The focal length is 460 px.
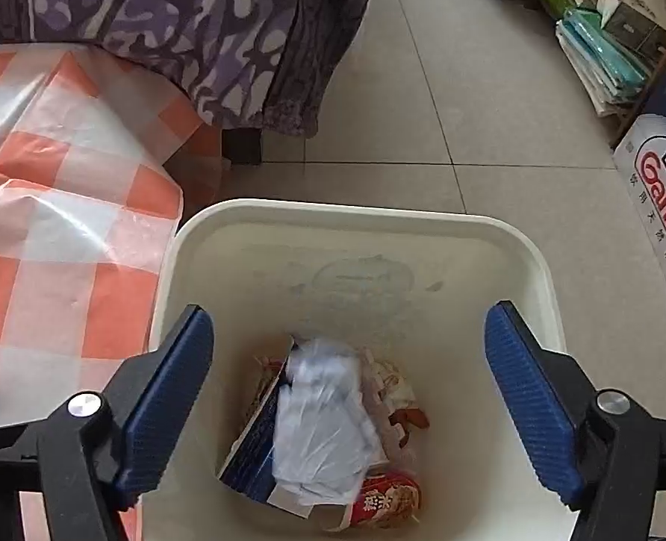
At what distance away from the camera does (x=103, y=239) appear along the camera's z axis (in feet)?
0.827

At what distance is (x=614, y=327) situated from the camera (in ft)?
1.775

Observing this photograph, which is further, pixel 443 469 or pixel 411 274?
pixel 443 469

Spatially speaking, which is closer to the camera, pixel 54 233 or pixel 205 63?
pixel 54 233

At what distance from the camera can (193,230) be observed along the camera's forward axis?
0.257m

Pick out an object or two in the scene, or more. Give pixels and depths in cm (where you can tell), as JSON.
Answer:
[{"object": "pale blue crumpled plastic wrapper", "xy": [325, 418]}, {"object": "orange-and-white checked tablecloth", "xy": [8, 210], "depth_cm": 24.5}, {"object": "blue-and-white carton", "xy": [251, 448], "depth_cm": 36.8}, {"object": "red snack packet", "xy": [385, 501], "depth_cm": 37.7}]

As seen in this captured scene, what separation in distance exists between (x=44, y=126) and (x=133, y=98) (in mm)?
138

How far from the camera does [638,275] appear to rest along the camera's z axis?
582 millimetres

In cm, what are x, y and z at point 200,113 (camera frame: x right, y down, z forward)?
(-12.7, -14.5, 40.4)

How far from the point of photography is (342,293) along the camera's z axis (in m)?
0.346

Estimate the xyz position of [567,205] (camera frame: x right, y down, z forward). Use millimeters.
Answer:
(356, -89, 632)

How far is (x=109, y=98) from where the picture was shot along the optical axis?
379 millimetres

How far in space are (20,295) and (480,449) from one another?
33.1 cm

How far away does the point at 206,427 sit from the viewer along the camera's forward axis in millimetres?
325

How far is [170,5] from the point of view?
1.134 ft

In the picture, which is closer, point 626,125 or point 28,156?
point 28,156

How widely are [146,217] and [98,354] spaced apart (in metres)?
0.102

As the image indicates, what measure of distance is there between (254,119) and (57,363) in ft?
1.034
